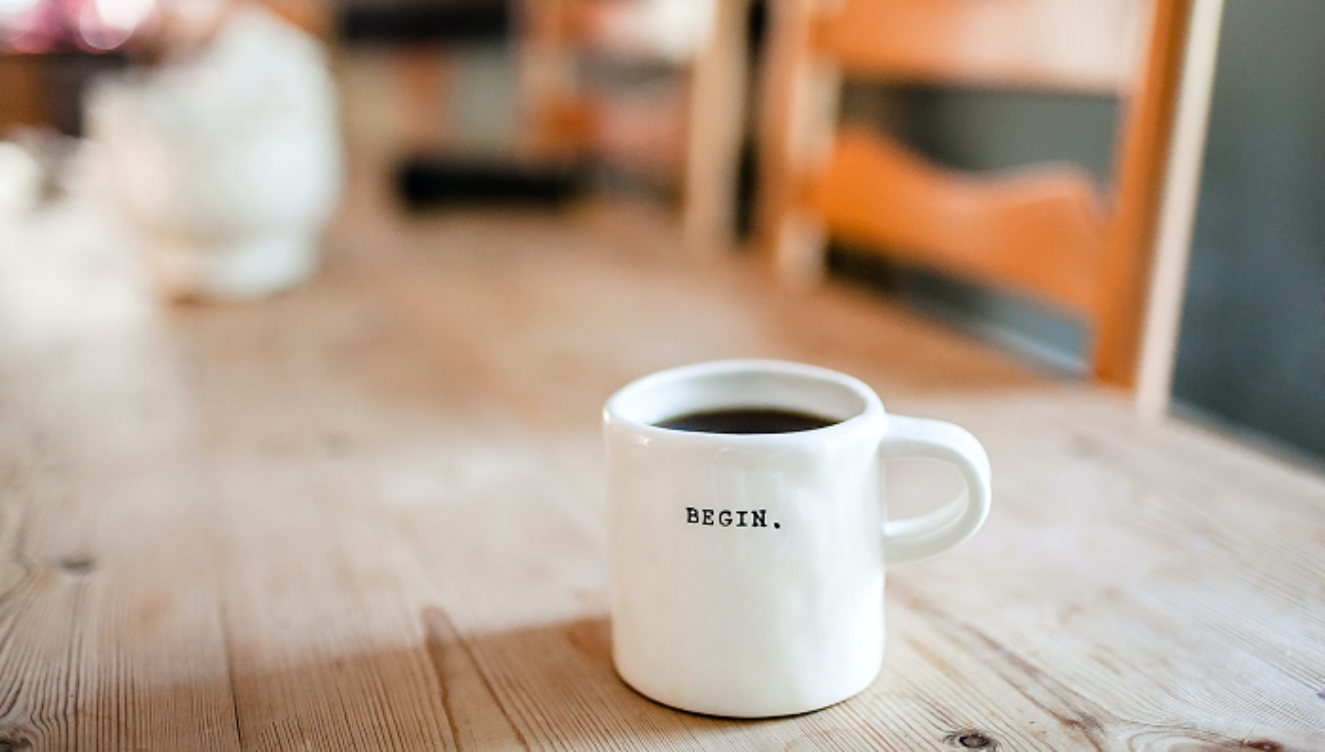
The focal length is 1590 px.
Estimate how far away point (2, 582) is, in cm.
59.0
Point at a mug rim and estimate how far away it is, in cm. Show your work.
Pixel: (746, 366)
Edge pixels: (606, 404), (879, 400)
Span in the image = √((879 - 606)² + (404 - 400)²) = 273 px
Actual span ≈ 8.4 cm
Distance = focal length × actual span / span in the image = 1590 × 8.4 / 273 = 48.9 cm
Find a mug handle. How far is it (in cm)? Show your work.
Pixel: (949, 514)
Edge pixels: (932, 555), (941, 421)
Span in the image = √((941 - 932)² + (555 - 421)²) = 134 px
Actual span ≈ 4.1 cm
Distance = focal length × actual span / span in the image = 1590 × 4.1 / 134 = 48.6 cm
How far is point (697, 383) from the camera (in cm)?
52.2
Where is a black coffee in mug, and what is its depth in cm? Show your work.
Pixel: (746, 421)
Edge pixels: (657, 423), (839, 421)
Span in the image = √((839 - 657)² + (423 - 421)²) = 182 px
Actual span ≈ 5.8 cm
Distance = focal length × actual span / span in the image = 1590 × 5.8 / 182 = 50.7 cm
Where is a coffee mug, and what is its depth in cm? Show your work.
Pixel: (763, 531)
Edge pixels: (653, 698), (862, 383)
Span in the image = √((862 - 653)² + (698 - 383)²) = 378 px
Actual span ≈ 11.4 cm
Distance = focal length × actual span / span in the image = 1590 × 11.4 / 378 = 48.0 cm
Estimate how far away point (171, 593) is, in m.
0.582
